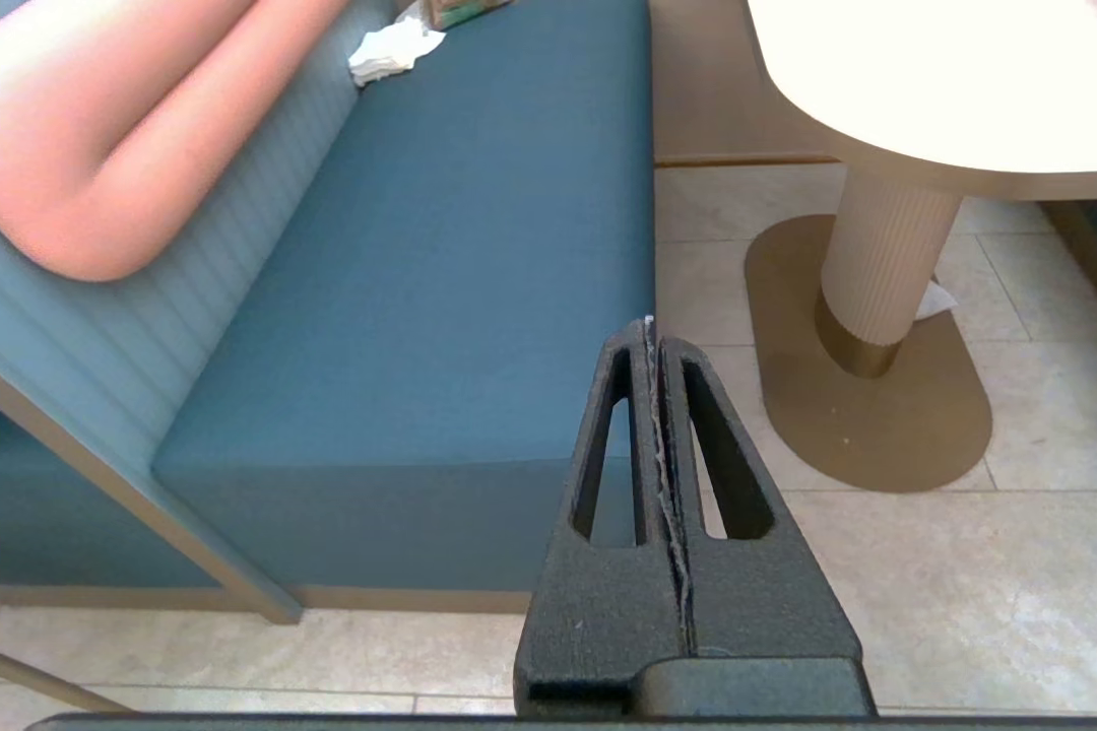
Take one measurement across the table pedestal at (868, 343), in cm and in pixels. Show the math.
Physical size ≈ 48.1 cm
Endpoints: (846, 187), (889, 490)
Apparent size = √((889 - 846)² + (490 - 187)²) = 306 px
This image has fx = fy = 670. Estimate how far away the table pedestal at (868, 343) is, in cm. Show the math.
Distance = focal length × physical size / apparent size = 670 × 48.1 / 306 = 105.3 cm
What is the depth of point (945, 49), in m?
0.48
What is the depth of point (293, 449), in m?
0.64
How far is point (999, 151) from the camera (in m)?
0.39
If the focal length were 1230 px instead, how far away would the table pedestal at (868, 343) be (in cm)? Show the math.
Distance = focal length × physical size / apparent size = 1230 × 48.1 / 306 = 193.3 cm
